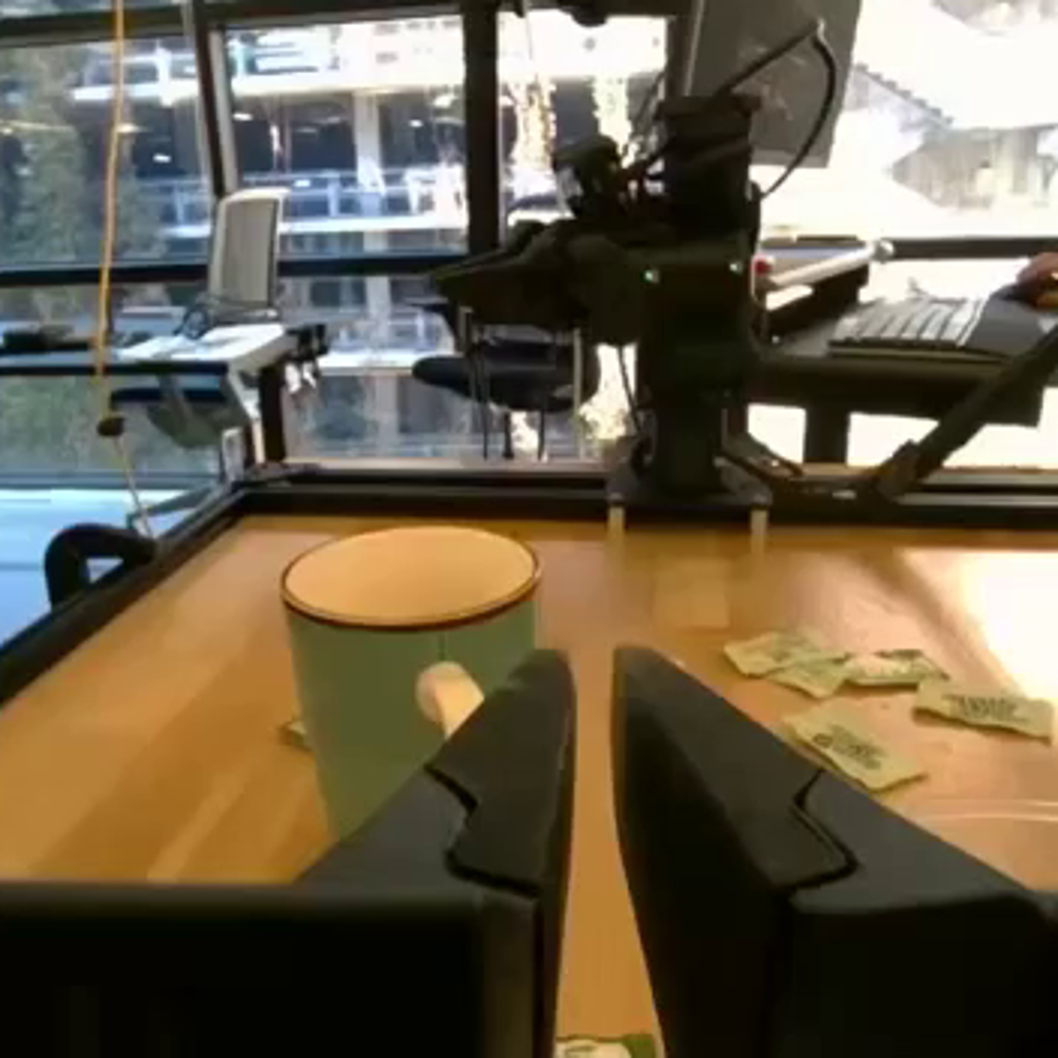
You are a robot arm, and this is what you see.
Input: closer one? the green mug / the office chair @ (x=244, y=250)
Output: The green mug.
